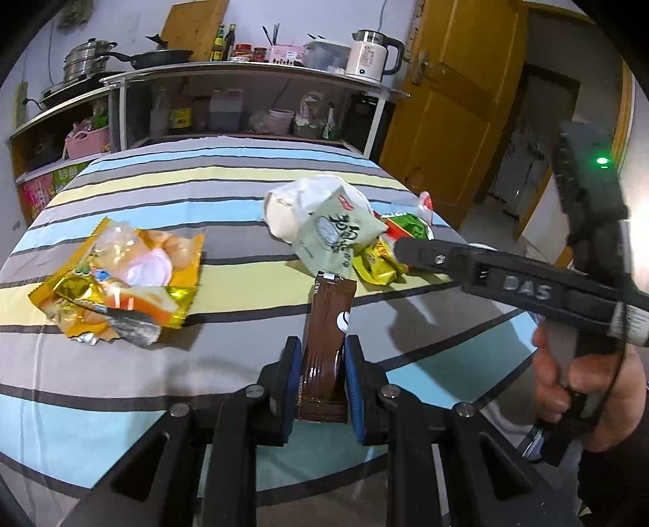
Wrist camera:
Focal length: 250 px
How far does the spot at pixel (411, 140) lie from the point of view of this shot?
Roughly 39.9in.
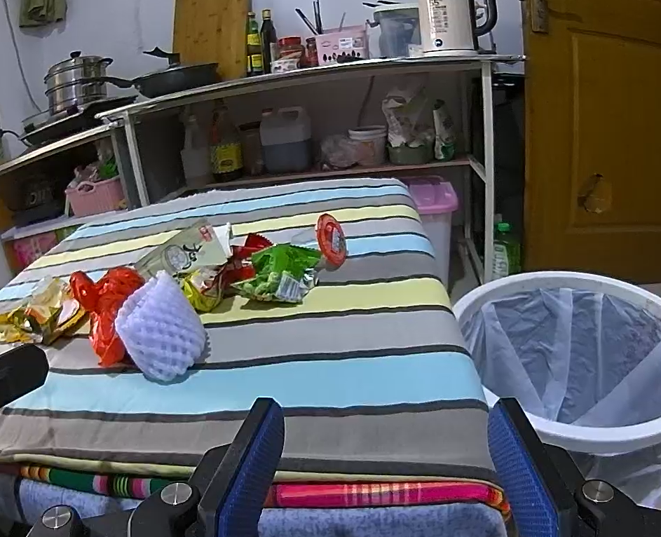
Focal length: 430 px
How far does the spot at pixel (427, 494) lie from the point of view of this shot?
Roughly 6.5in.
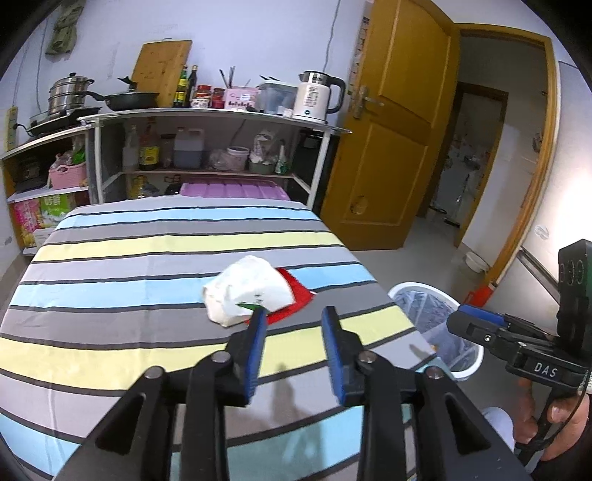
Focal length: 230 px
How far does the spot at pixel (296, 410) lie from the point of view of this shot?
Roughly 6.5in.
